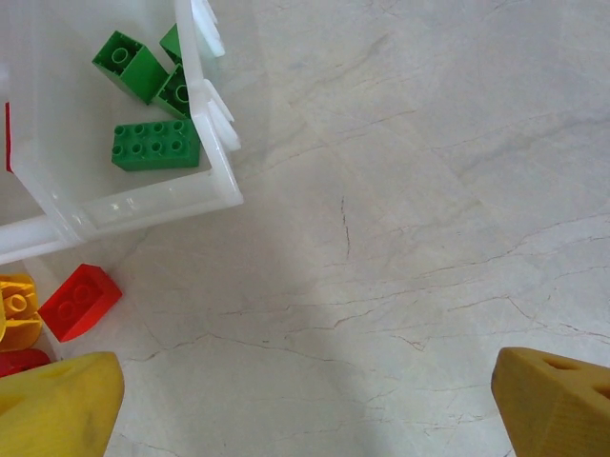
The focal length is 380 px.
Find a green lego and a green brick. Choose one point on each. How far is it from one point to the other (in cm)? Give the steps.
Green lego: at (126, 61), depth ≈ 28.0 cm
Green brick: at (153, 145), depth ≈ 28.2 cm
Offset across the image ≈ 6.7 cm
Depth offset = 28.2 − 28.0 = 0.2 cm
Distance = √(offset across the image² + depth offset²) = √(6.7² + 0.2²) = 6.7 cm
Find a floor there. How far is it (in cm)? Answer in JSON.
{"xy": [420, 228], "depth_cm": 25.6}
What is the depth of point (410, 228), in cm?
25.8
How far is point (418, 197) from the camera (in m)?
0.261
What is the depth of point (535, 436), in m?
0.079
